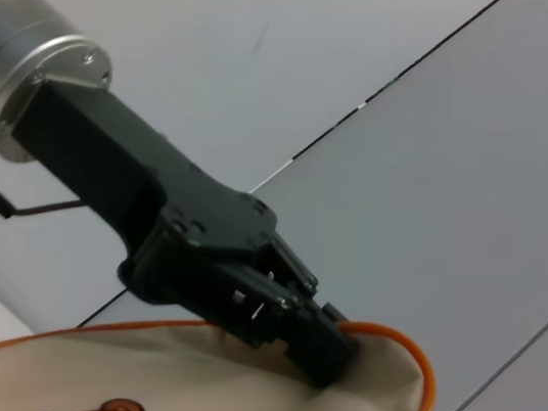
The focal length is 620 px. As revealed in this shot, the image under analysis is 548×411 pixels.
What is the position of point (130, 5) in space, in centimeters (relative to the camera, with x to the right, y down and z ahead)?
(-15.3, -21.3, 65.8)

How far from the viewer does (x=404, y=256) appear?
0.657m

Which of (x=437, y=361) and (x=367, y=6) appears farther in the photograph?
(x=367, y=6)

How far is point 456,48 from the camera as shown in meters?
0.857

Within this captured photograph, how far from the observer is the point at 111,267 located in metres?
0.777

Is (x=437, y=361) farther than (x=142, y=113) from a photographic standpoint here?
No

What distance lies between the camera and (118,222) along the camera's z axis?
0.225 metres

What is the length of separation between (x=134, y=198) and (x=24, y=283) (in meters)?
0.570

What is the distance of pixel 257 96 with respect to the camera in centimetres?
77.8

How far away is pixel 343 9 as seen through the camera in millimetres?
787

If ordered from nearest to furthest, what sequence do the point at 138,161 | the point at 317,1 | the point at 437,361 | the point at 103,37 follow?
the point at 138,161
the point at 437,361
the point at 103,37
the point at 317,1

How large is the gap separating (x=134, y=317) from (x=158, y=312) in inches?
1.39

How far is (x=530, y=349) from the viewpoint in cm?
53.9

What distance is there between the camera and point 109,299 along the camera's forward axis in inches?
31.23

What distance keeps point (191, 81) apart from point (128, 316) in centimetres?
29.8

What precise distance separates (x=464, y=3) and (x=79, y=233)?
1.992ft

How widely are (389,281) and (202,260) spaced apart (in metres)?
0.458

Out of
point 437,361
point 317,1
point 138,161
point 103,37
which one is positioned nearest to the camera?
point 138,161

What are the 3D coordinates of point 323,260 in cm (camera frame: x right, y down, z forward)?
(5.6, 6.2, 70.0)

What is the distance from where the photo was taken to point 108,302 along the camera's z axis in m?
0.793

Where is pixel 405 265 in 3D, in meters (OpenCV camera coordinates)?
(0.137, 0.062, 0.649)

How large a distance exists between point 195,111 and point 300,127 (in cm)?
15.4

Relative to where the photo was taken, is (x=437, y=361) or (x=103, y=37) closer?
(x=437, y=361)
